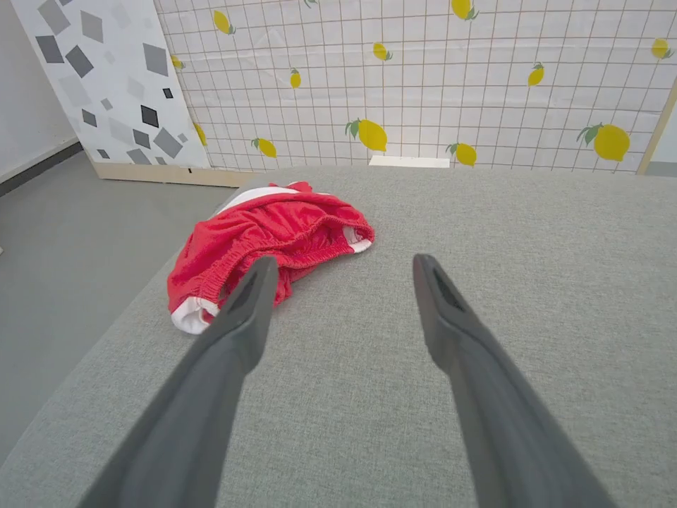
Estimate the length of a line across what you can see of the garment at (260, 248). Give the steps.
Real size ≈ 18.4 cm
Endpoints: (169, 306), (338, 199)
Apparent size = √((338 - 169)² + (306 - 199)²) = 200 px
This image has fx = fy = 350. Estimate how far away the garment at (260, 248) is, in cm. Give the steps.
Depth = focal length × real size / apparent size = 350 × 18.4 / 200 = 32.2 cm
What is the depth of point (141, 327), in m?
0.314
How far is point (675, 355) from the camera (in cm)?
22.1
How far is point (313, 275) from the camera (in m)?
0.326
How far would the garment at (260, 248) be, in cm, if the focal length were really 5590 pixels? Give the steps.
Depth = focal length × real size / apparent size = 5590 × 18.4 / 200 = 514.3 cm
